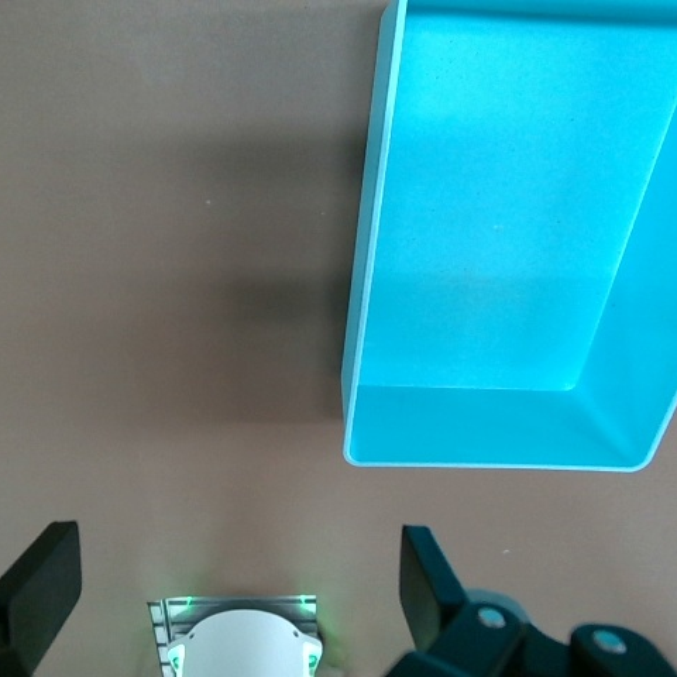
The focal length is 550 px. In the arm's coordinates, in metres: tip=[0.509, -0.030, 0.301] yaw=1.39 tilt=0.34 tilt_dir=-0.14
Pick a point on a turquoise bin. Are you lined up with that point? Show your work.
Turquoise bin: at (542, 260)
Spot straight below the gripper: (257, 249)
Gap right in the image ≈ 0.233 m
Gap up in the image ≈ -0.011 m
Image right, in the arm's axes = (cos(yaw), sin(yaw)) = (cos(1.39), sin(1.39)) = (0.180, 0.984)
Image up, in the arm's axes = (-sin(yaw), cos(yaw)) = (-0.984, 0.180)
Move = gap right * image right + gap up * image up = 0.233 * (0.180, 0.984) + (-0.011) * (-0.984, 0.180) = (0.053, 0.227) m
New position = tip + move = (0.509, -0.030) + (0.053, 0.227) = (0.562, 0.197) m
Length of the move = sqrt(0.053^2 + 0.227^2) = 0.233 m
Lined up (within 0.02 m)? 0.233 >= 0.02, so no
